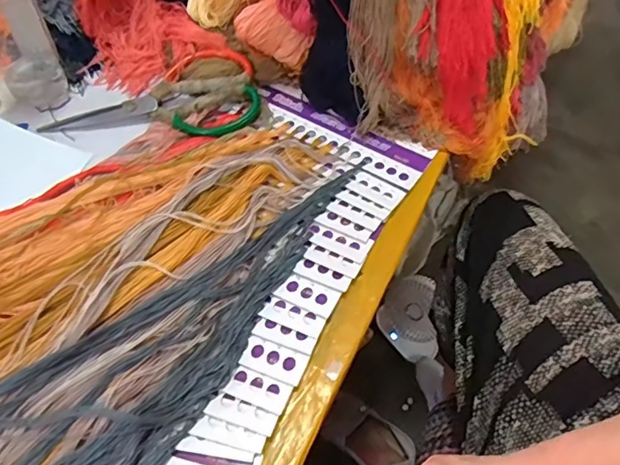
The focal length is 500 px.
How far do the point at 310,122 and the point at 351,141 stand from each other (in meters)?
0.049

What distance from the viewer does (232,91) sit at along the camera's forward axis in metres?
0.516

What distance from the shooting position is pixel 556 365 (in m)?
0.439

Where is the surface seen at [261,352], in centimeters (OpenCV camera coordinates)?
(-3.7, 9.4, 39.1)

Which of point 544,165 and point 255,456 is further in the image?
point 544,165

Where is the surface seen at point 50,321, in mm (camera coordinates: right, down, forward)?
(-197, 68, 381)

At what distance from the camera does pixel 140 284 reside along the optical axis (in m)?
0.401

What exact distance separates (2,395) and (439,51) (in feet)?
1.478

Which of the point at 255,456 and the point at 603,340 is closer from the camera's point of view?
the point at 255,456

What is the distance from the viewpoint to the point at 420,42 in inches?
17.94

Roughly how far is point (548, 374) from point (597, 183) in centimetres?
93.4

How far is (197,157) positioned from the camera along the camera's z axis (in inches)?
18.87

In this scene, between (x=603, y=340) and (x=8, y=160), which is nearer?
(x=603, y=340)

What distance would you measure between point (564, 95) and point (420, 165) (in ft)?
3.720

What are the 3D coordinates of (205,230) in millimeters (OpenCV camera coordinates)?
(-90, -2, 432)

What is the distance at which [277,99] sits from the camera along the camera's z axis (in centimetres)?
54.4

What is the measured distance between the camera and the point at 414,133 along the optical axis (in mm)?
515

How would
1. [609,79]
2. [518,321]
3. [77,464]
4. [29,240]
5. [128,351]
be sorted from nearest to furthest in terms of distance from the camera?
[77,464], [128,351], [29,240], [518,321], [609,79]

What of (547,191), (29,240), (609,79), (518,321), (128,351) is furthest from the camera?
(609,79)

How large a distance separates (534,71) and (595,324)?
0.274 metres

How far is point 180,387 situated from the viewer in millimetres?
369

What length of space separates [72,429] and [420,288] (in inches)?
25.96

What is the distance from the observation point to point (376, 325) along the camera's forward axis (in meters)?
0.992
